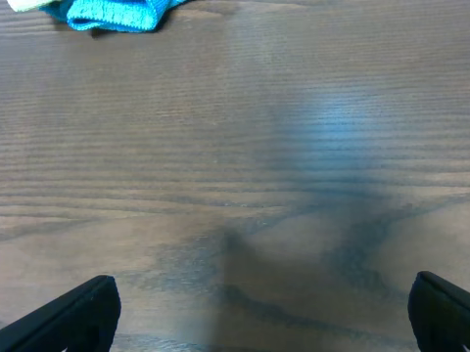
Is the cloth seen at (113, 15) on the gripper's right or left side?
left
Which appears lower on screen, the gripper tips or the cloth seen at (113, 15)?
the gripper tips
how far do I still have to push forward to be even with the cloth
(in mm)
213 millimetres
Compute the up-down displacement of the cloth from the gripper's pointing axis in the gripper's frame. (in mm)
up: 77 millimetres
